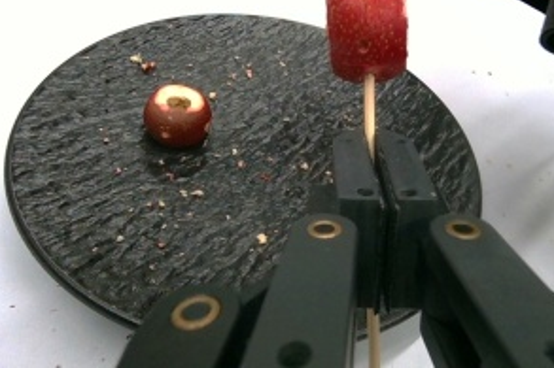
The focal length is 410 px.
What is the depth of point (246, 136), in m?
0.21
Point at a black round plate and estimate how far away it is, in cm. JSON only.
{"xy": [142, 216], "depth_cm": 15.7}
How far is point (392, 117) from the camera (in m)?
0.23
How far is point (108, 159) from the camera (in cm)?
17.2
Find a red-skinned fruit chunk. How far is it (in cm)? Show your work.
Pixel: (178, 116)
Endpoints: (144, 116), (210, 116)
Apparent size = 210 − 144 = 66 px
Actual size ≈ 2.9 cm
Depth = focal length × actual size / apparent size = 410 × 2.9 / 66 = 18.0 cm
